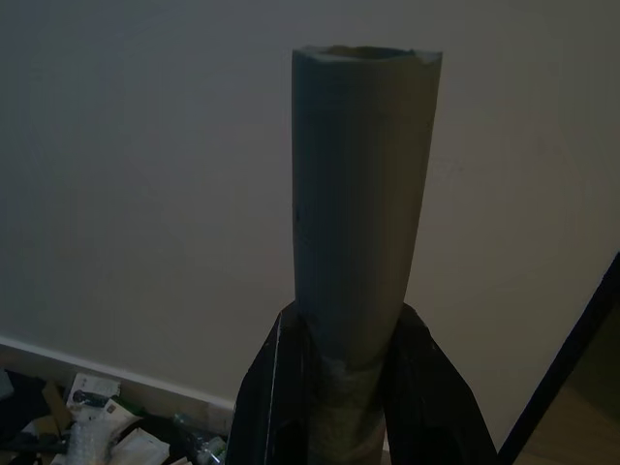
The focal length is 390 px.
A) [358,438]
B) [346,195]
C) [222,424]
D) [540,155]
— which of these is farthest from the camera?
[222,424]

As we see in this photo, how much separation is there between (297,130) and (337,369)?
0.163 ft

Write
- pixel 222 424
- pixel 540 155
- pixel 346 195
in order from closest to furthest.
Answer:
pixel 346 195
pixel 540 155
pixel 222 424

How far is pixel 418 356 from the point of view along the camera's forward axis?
74mm

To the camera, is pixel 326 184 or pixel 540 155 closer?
pixel 326 184

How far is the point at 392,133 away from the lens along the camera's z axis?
0.061 m

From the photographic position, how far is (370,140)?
0.060 m

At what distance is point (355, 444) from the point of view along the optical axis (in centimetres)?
9.2

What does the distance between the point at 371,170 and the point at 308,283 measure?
0.026m

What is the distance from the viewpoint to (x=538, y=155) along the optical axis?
18.14 inches

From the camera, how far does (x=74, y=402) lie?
0.752 metres

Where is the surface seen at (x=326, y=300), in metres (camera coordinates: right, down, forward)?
(0.003, 0.014, 0.075)

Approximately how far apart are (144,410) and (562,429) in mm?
949

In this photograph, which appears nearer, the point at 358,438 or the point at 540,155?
the point at 358,438

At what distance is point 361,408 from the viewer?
88 millimetres

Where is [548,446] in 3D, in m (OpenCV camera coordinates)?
(0.539, 0.486, 0.882)

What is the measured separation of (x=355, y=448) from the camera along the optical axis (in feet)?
0.304

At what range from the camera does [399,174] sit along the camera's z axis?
0.064 m

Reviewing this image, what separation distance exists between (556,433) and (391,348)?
110.9cm

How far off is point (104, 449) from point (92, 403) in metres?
0.111

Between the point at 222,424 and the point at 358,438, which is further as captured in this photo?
the point at 222,424

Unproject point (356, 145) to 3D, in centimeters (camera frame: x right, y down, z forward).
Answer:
(0.7, -1.3, 6.1)
